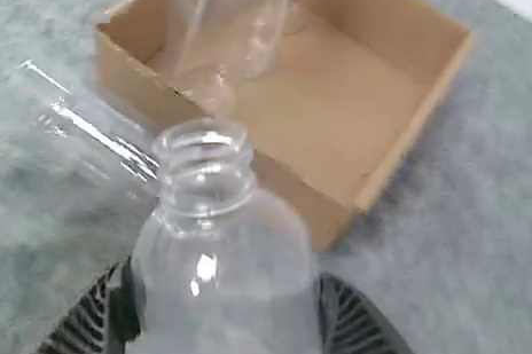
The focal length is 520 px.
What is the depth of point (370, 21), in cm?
35.8
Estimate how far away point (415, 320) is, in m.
0.267
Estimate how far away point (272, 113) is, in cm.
33.2
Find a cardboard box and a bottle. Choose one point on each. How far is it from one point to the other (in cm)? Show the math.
Cardboard box: at (359, 80), depth ≈ 35.7 cm
Bottle: at (234, 286), depth ≈ 12.1 cm
Gap across the image ≈ 12.8 cm
Depth gap = 35.7 - 12.1 = 23.6 cm
Distance = √(gap across the image² + depth gap²) = √(12.8² + 23.6²) = 26.8 cm
